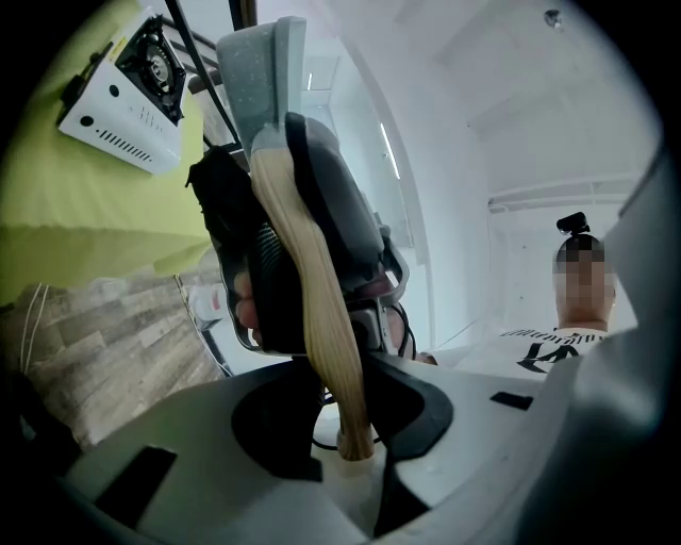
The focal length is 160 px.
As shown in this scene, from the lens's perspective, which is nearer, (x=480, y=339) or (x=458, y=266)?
(x=458, y=266)

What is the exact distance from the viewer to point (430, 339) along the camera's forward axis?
5.479 ft

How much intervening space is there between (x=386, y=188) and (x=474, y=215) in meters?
2.12

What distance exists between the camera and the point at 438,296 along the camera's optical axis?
156.3 centimetres

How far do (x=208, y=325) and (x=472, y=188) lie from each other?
3.27m

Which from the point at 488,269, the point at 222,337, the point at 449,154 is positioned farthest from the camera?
the point at 488,269

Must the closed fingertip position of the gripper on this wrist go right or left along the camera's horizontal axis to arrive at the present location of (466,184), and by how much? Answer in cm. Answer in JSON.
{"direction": "right", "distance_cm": 151.0}

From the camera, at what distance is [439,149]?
4.432 feet

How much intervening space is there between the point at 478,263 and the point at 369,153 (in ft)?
10.07

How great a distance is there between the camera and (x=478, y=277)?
171.3 centimetres

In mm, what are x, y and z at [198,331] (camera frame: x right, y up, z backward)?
(-1242, -519, -1083)

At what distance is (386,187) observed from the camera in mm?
3246

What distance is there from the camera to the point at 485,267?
5.667 ft

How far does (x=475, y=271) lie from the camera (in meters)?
1.69

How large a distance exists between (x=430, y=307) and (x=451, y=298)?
0.32 m

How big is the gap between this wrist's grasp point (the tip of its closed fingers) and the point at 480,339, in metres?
2.96

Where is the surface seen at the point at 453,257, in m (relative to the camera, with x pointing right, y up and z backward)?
(1.247, 0.169, -1.558)

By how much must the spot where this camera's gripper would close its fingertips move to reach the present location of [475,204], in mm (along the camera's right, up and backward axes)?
(1664, 895, -1461)

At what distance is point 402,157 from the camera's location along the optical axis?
1.33m

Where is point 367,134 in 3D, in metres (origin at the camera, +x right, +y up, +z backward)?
(0.602, 3.101, -2.935)

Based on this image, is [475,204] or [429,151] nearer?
[429,151]

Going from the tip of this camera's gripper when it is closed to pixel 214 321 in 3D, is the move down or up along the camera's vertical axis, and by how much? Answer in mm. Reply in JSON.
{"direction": "down", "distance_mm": 406}

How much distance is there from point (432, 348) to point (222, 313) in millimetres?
2264

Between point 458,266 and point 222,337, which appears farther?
point 458,266

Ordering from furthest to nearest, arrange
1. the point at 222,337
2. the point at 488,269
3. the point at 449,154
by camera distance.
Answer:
the point at 488,269 > the point at 449,154 > the point at 222,337

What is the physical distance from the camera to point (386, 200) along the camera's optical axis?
10.898 ft

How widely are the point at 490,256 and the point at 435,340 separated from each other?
137.7 centimetres
